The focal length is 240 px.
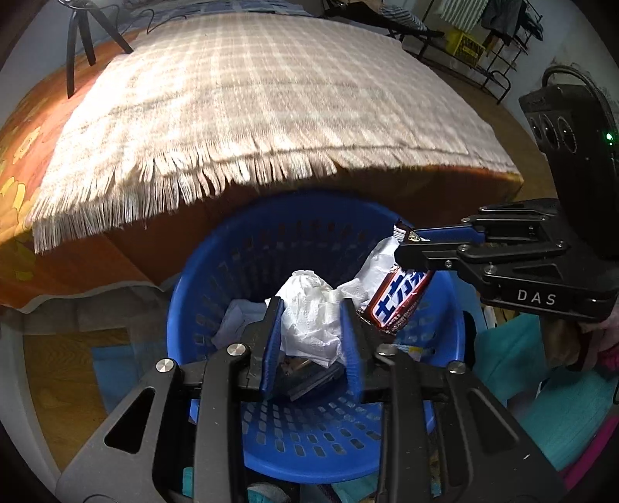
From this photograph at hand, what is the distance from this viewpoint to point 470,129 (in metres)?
0.28

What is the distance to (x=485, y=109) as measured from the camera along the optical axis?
4.642ft

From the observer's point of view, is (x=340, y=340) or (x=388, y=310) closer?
(x=340, y=340)

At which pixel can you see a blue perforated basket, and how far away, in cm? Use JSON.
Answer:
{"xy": [178, 309], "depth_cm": 14.7}

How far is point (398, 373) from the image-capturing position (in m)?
0.06

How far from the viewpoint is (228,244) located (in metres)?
0.19

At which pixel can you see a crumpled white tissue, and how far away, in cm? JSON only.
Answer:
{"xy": [309, 313], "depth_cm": 10.7}

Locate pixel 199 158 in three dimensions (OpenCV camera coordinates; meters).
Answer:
(-0.074, -0.057, 0.140)

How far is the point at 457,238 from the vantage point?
0.460 ft

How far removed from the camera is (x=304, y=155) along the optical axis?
159 mm

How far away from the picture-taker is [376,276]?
0.16 metres

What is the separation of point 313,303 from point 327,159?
0.340ft

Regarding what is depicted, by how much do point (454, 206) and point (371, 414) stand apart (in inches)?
11.49

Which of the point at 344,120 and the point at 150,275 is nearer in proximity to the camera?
the point at 344,120

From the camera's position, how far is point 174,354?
0.436 feet

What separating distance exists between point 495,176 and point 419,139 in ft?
0.52

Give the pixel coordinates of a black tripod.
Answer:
(71, 53)

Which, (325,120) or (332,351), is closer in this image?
(332,351)

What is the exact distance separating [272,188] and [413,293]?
11.6cm

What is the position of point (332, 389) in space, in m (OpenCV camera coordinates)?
(0.035, 0.230, 0.327)
